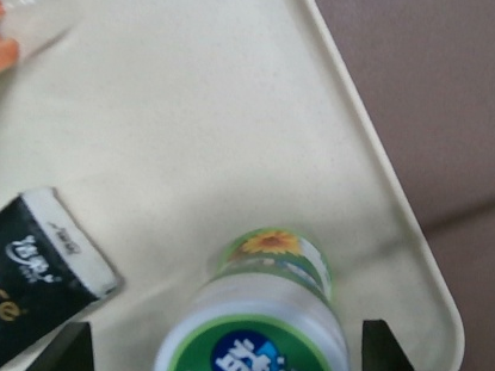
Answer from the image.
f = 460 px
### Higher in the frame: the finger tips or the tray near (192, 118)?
the tray near (192, 118)

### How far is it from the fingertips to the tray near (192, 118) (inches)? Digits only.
3.5

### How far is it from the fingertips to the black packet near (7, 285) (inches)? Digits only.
3.8

